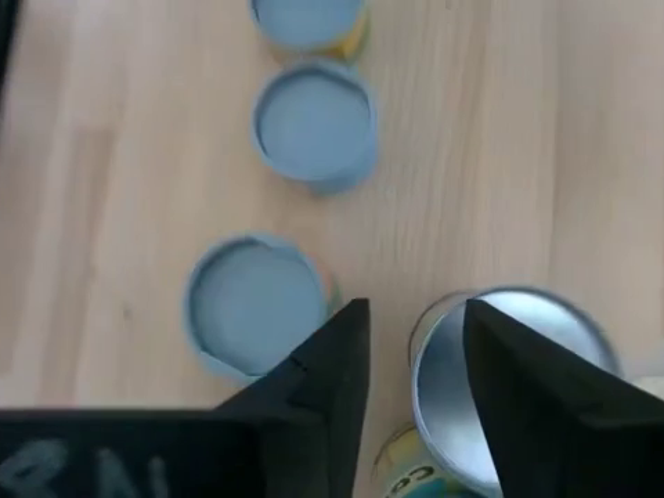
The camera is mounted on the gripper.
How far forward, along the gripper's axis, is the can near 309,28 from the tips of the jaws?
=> Approx. 6.5 inches.
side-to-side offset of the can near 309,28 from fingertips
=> Roughly 1.9 inches to the left.
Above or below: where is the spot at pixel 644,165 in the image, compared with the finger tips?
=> The spot at pixel 644,165 appears above the finger tips in the image.
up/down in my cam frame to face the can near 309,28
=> Up from the camera's view.
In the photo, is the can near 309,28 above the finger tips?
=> Yes.
